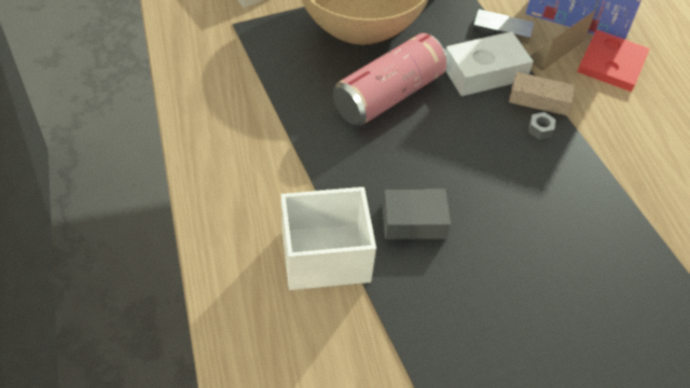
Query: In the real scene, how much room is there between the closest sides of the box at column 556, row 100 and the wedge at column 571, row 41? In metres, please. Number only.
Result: 0.037
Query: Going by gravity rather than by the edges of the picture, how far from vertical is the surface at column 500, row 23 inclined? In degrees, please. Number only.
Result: 90
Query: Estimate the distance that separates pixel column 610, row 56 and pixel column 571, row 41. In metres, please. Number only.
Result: 0.050
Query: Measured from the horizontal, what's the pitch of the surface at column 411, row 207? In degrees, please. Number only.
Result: 0
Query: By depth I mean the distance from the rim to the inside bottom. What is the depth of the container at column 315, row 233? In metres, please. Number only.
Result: 0.057
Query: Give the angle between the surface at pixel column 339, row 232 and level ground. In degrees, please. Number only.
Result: 0
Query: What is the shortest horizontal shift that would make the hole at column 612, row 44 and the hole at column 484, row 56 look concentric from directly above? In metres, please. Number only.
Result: 0.175
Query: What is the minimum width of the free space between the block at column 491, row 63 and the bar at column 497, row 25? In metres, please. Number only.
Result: 0.020
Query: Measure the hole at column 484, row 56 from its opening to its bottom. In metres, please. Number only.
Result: 0.006
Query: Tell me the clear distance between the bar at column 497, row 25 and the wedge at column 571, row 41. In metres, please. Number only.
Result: 0.013
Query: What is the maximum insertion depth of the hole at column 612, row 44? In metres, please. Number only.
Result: 0.005
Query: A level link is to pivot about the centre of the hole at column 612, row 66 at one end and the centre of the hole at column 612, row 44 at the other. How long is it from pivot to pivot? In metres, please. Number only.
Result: 0.039
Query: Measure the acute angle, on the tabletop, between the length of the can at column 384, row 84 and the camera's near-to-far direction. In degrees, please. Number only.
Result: 45
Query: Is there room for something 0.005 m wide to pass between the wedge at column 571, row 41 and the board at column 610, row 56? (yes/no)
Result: Yes.
